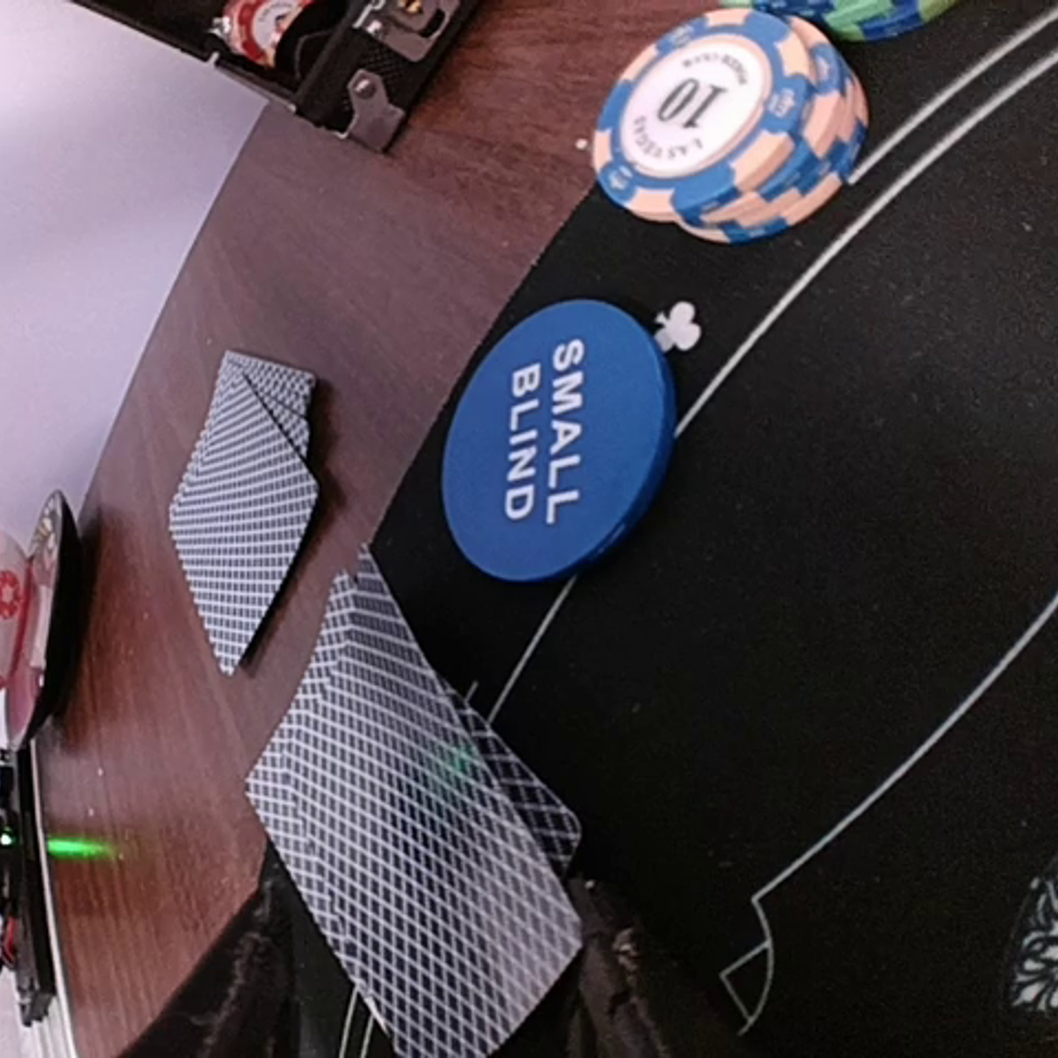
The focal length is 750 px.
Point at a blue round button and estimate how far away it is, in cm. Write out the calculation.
Position in the image: (558, 446)
Endpoints: (494, 573), (624, 313)
Size in the image = √((624 − 494)² + (573 − 313)²) = 291 px
Real size ≈ 4.7 cm
Depth = focal length × real size / size in the image = 750 × 4.7 / 291 = 12.1 cm
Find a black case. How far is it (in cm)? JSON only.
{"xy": [353, 78], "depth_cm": 19.1}
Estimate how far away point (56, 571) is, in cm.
36.8
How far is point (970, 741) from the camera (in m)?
0.062
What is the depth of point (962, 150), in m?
0.073
